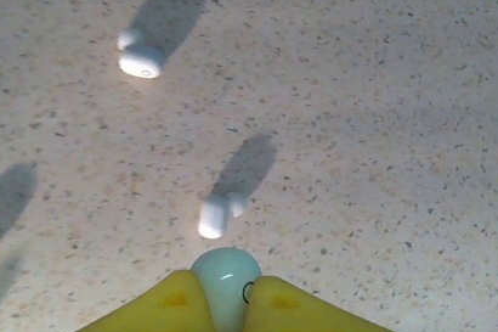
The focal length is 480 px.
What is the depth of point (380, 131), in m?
0.26
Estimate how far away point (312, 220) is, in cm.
25.2
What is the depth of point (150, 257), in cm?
23.4
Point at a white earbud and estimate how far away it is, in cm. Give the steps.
Position in the image: (141, 60)
Opposite edges: (118, 38), (158, 76)
Apparent size = sqrt((158 - 118)^2 + (76 - 38)^2) = 55 px
Actual size ≈ 2.7 cm
Depth = focal length * actual size / apparent size = 480 * 2.7 / 55 = 23.6 cm
